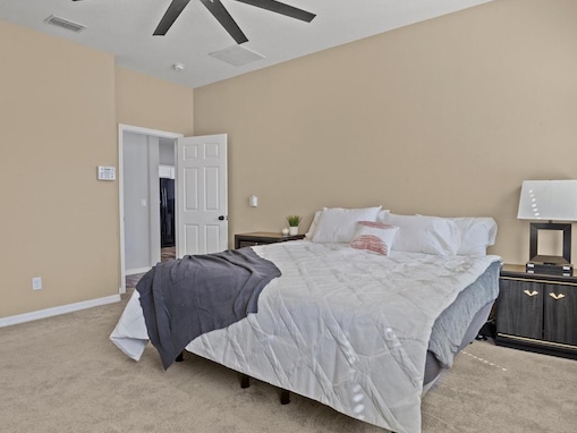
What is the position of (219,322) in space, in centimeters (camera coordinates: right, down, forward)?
(-41, 63, 234)

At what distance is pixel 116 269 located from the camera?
189 inches

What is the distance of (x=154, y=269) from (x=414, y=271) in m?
1.80

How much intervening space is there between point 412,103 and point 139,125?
11.5ft

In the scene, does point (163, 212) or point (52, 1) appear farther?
point (163, 212)

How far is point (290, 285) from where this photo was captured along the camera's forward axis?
219 cm

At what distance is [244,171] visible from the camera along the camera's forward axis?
5.39 m

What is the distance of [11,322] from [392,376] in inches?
152

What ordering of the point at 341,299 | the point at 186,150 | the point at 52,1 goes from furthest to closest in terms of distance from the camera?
the point at 186,150
the point at 52,1
the point at 341,299

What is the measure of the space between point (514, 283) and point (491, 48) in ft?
6.92

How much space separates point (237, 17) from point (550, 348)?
12.7ft

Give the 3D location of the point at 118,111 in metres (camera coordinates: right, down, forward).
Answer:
(-2.15, -1.33, 5.02)

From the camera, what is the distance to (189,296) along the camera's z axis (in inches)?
98.6

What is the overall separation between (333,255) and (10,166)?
3263 millimetres

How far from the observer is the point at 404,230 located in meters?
3.50

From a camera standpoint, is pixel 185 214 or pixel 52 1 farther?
pixel 185 214

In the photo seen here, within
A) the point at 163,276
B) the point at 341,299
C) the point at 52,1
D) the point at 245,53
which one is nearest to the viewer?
the point at 341,299

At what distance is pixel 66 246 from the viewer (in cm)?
434

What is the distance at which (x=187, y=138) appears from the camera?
18.5 ft

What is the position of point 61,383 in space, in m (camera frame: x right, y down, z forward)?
(-1.44, 1.06, 2.56)

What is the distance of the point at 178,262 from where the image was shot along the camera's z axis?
2862 mm

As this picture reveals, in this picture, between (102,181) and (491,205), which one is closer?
(491,205)

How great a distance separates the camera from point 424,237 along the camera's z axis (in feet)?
11.0
